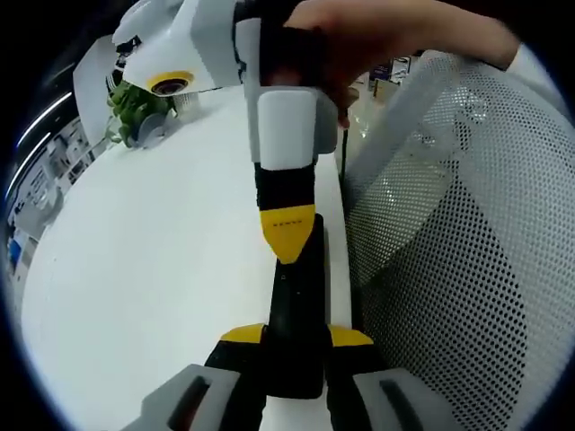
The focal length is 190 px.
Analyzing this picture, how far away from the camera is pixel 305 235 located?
102 mm

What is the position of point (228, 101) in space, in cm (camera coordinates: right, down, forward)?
(-25.0, -46.6, 55.4)

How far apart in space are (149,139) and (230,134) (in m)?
0.286

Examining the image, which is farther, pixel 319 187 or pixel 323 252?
pixel 319 187

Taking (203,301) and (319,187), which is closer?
(203,301)

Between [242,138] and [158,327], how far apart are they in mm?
320

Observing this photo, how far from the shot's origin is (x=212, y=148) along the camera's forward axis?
0.298m

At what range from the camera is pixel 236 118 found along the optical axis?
40.3cm

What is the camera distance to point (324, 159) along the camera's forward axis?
26.5 cm

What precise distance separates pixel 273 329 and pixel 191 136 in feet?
1.428

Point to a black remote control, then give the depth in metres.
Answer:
(301, 287), 0.116 metres

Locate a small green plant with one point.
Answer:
(139, 112)

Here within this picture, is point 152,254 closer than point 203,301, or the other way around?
point 203,301

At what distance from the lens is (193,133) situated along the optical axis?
0.362 m

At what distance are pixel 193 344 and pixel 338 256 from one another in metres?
0.144

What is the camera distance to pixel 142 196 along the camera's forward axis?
0.225 m

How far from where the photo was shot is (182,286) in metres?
0.141

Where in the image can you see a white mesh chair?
[449, 251]

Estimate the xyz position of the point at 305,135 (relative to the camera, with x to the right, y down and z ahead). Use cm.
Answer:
(0.3, -3.3, 6.3)

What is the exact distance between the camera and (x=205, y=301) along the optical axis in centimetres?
13.4

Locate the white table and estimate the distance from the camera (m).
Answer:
[162,269], 0.150 m
